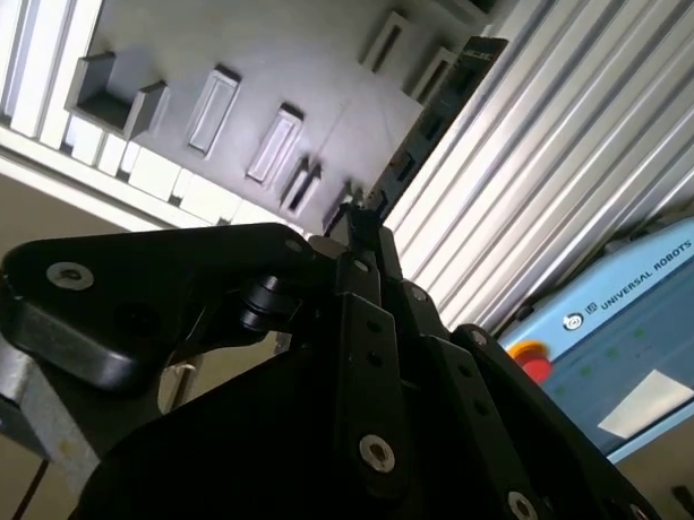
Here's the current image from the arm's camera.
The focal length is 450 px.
Determine whether the spot at pixel (524,216) is positioned farther from the camera than the spot at pixel (94,112). True or false?
True

Determine whether the spot at pixel (517,390) is located at a distance greater than 0.044 metres from the camera. True or false?
True

please estimate depth for the spot at pixel (487,80)
Give it in m.
0.307 metres

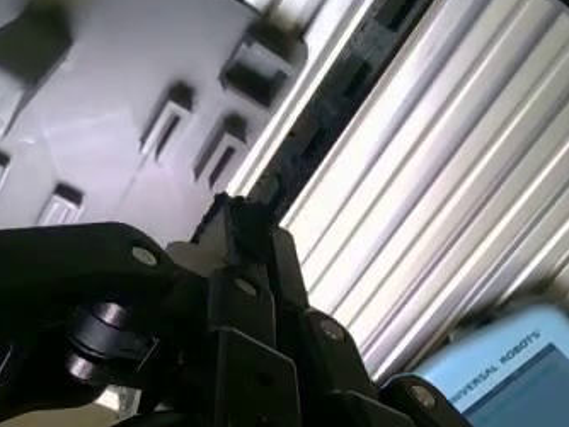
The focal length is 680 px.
Determine whether the spot at pixel (408,250) is positioned farther from the camera than the spot at pixel (41,218). True or false?
True

Determine whether the spot at pixel (447,43) is located at a distance greater than 0.2 metres from the camera. True or false?
True

please estimate depth for the spot at pixel (326,225)
Give it in m.
0.437 metres

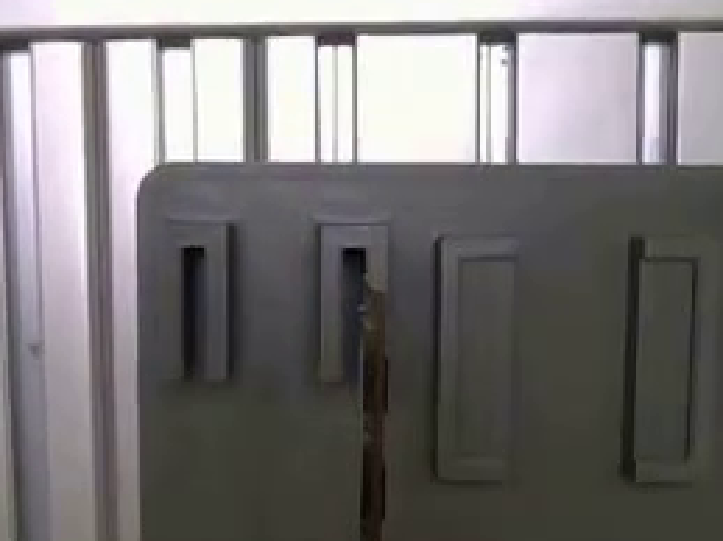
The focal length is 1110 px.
Determine whether the spot at pixel (37,227) is located at a distance greater than 0.18 metres from the camera. True or false?
True

please estimate depth for the spot at pixel (498,18)
Give it in m.
0.273 metres

